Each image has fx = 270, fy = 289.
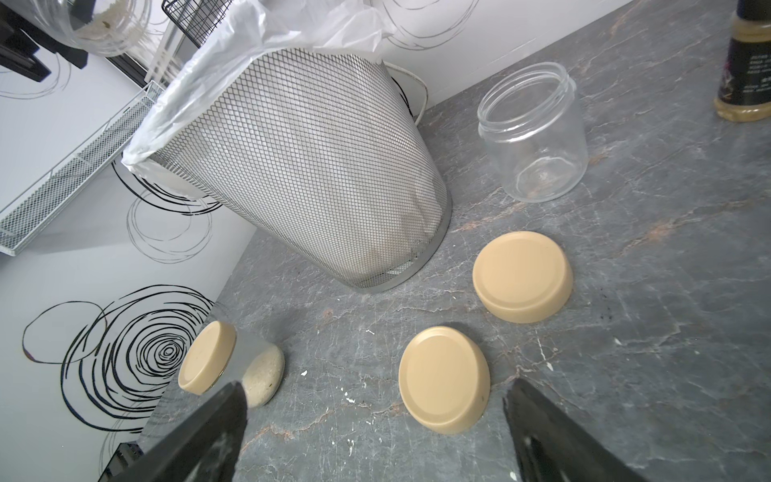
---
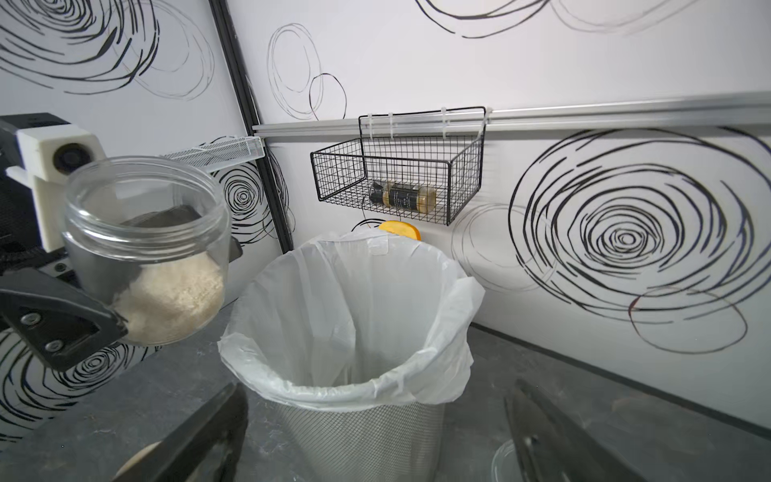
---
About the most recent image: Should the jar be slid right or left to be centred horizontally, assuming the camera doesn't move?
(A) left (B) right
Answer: B
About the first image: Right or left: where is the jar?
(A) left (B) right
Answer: B
